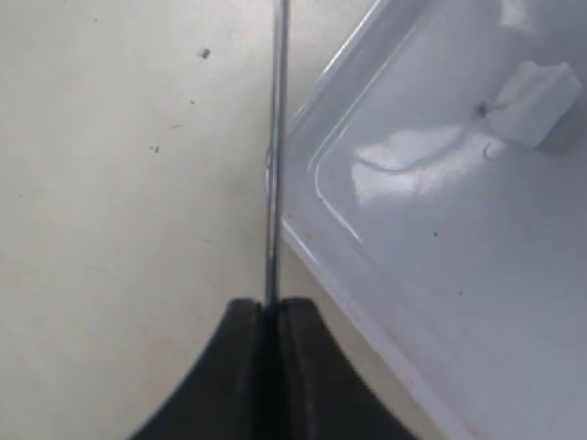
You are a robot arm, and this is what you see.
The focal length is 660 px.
Q1. Distance of the spot at pixel column 417, row 36 from the lens?
A1. About 24.1 centimetres from the camera.

Q2. Please report the distance between the lens and the spot at pixel column 584, row 207.
A2. It's about 20.4 centimetres away.

Q3. I need the actual distance from the spot at pixel column 70, row 72 to the spot at pixel column 44, row 131, not the on-screen one.
A3. My estimate is 3.8 centimetres.

Q4. how far away is the spot at pixel column 519, row 384 from the camera in this shot
A4. Its depth is about 21.2 centimetres.

Q5. What distance is the spot at pixel column 161, row 220 from the camera at?
A5. Looks like 31.4 centimetres.

Q6. Report the point-to-point distance between the spot at pixel column 161, row 220 and the spot at pixel column 298, row 225.
A6. Somewhere around 8.5 centimetres.

Q7. Check which of the spot at pixel column 298, row 225 and the spot at pixel column 70, row 72 is farther from the camera.
A7. The spot at pixel column 70, row 72, by depth.

